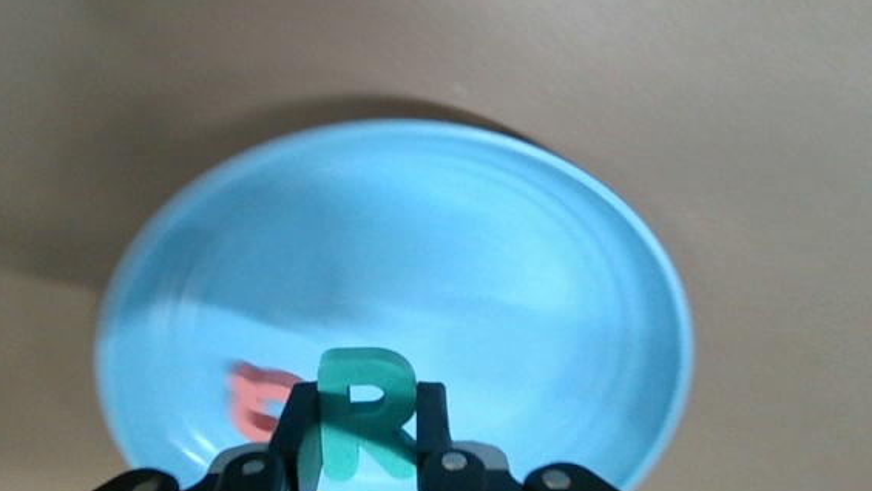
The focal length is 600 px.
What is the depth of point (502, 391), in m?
0.226
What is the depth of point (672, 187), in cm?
19.7
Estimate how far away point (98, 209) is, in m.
0.192
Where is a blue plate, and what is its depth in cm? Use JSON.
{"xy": [451, 246], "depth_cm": 20.1}
